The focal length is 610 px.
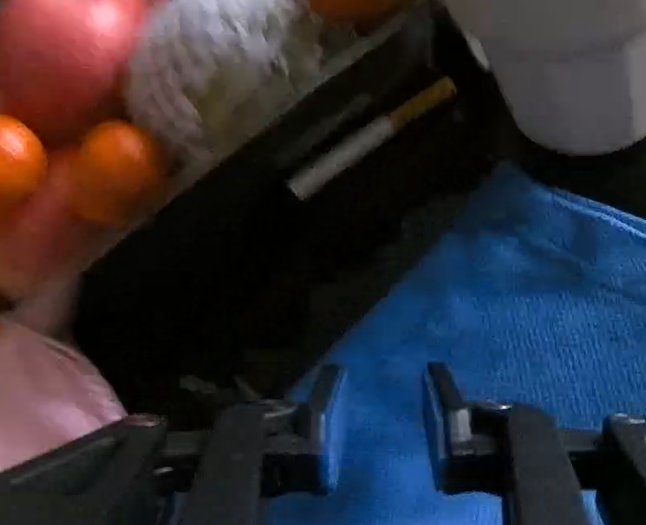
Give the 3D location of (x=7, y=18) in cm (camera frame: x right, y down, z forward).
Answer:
(-13.5, -9.9, 21.5)

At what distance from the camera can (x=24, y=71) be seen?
0.214 metres

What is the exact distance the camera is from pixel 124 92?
0.725 feet

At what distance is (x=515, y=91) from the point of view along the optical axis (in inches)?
7.25

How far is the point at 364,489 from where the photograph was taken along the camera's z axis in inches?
6.47

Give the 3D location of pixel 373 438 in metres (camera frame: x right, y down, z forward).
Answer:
(0.014, 0.052, 0.173)

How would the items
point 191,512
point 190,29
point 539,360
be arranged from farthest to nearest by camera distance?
point 190,29, point 539,360, point 191,512

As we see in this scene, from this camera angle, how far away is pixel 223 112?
210 millimetres

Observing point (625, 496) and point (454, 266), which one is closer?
point (625, 496)

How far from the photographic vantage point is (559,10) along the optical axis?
0.456 ft

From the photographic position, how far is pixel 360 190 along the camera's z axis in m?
0.233

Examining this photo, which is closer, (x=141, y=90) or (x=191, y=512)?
(x=191, y=512)

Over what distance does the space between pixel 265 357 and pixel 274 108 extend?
8.9 centimetres

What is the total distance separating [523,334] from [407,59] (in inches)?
4.59

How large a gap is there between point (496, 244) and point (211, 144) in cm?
10.6

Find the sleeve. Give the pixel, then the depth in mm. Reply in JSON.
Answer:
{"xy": [555, 291], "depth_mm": 172}

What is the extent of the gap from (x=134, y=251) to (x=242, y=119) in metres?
0.068

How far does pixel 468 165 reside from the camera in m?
0.214
